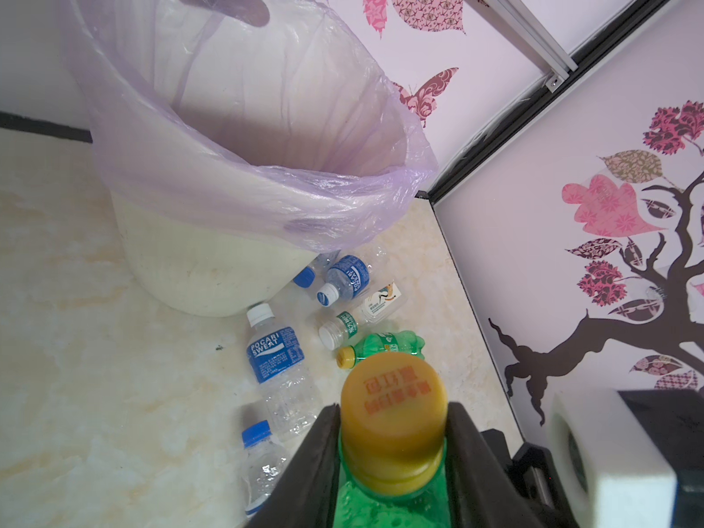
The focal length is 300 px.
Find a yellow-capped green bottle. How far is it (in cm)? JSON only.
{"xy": [392, 446], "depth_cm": 7.4}
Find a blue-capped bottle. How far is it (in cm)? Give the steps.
Location: (348, 275)
Opposite edges: (338, 260), (364, 291)
Size in pixels = √((364 - 338)² + (291 - 260)²) = 40 px
Physical size ≈ 6.5 cm
Depth = focal length · physical size / size in pixels = 300 · 6.5 / 40 = 48.8 cm
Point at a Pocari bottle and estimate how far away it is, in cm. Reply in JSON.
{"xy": [274, 351], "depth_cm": 37.3}
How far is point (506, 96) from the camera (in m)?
0.688
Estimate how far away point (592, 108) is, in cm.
62.3
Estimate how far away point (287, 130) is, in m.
0.428
